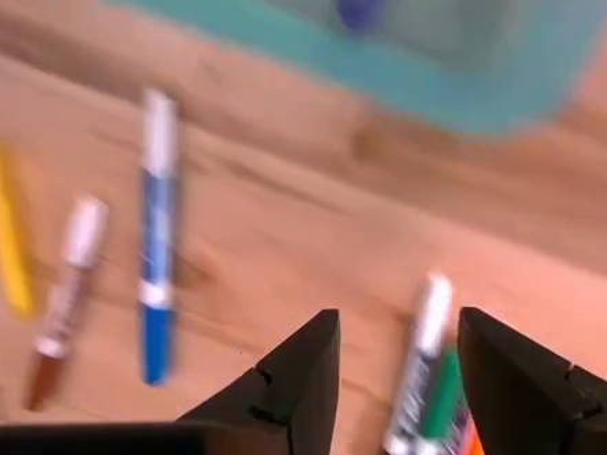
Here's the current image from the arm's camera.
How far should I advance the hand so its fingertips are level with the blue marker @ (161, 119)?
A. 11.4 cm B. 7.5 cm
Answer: B
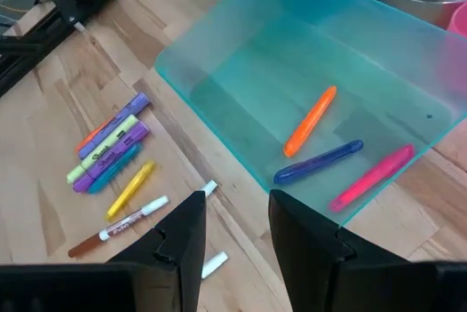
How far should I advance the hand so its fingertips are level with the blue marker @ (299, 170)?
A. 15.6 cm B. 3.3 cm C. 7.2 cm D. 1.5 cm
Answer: A
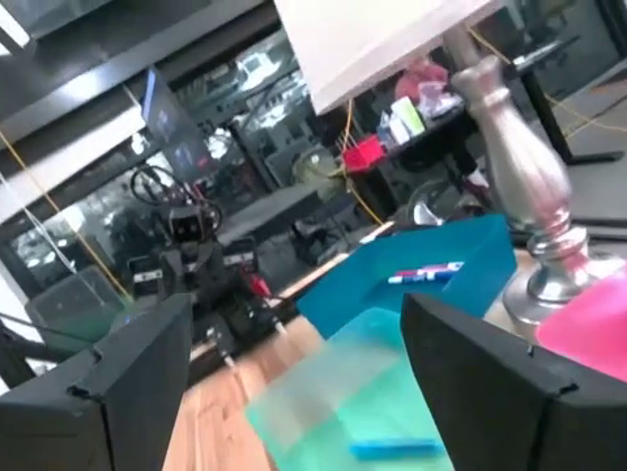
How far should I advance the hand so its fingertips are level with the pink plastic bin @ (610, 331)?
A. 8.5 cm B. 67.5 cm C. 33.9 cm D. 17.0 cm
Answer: D
